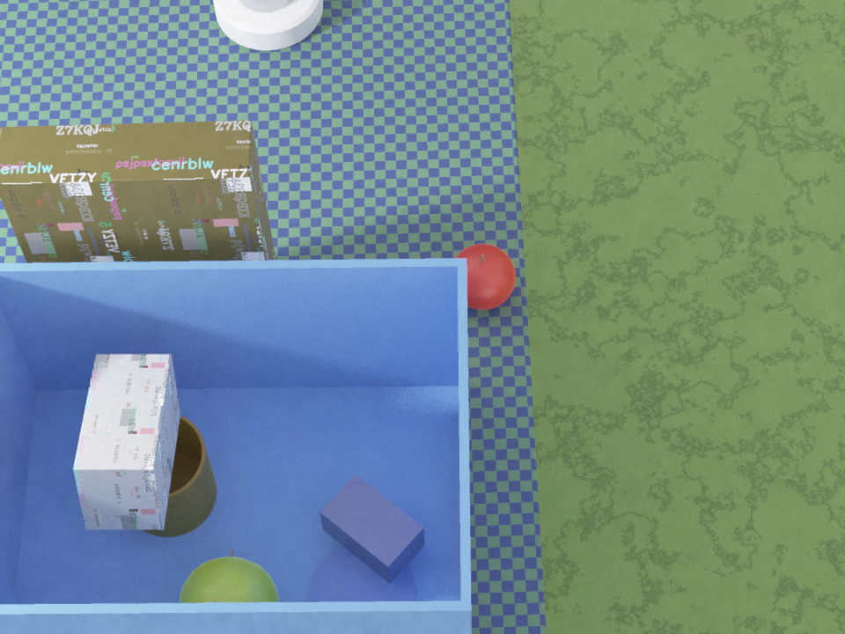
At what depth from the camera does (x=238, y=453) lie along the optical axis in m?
1.703

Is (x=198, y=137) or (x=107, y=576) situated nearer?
(x=198, y=137)

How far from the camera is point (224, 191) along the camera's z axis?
1502mm

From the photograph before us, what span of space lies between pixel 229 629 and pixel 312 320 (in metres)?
0.301

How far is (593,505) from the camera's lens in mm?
2393

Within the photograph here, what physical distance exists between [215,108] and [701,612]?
0.899 metres

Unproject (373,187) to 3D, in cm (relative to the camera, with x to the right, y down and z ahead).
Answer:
(-4.7, -12.5, 183.8)

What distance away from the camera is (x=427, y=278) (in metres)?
1.558

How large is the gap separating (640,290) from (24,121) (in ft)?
3.153

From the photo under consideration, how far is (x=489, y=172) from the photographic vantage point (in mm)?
1844

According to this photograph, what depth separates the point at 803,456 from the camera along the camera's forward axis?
95.23 inches

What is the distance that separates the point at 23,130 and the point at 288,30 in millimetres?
447

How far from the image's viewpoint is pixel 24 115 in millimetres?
1887

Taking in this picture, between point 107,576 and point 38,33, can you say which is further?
point 38,33

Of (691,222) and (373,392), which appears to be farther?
(691,222)

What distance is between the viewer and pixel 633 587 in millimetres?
2340

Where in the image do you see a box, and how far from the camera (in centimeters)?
(128, 443), 150.7 centimeters

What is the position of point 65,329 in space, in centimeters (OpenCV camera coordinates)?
(-30.7, 1.1, 163.5)
